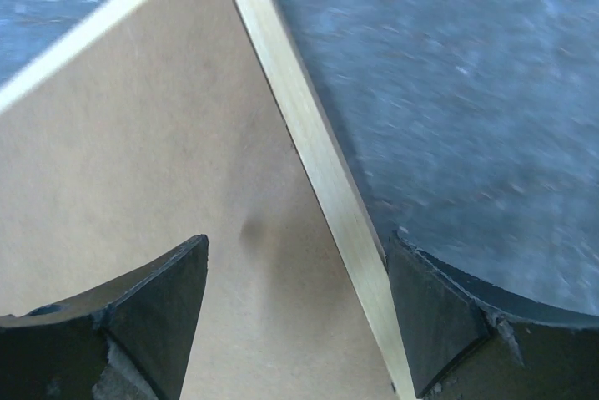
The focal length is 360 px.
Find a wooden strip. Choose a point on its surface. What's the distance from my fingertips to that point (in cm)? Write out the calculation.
Where the fingertips would meet: pixel (296, 242), depth ≈ 15.0 cm
Wooden strip: pixel (293, 91), depth ≈ 16.4 cm
Ahead = object depth − fingertip depth = 16.4 − 15.0 = 1.4 cm
Right of the fingertips ≈ -0.2 cm
Down from the fingertips ≈ -6.7 cm
Total distance = √(ahead² + right² + down²) = √(1.4² + (-0.2)² + (-6.7)²) = 6.8 cm
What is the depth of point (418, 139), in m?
0.157
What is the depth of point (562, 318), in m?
0.063
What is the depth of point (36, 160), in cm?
21.2
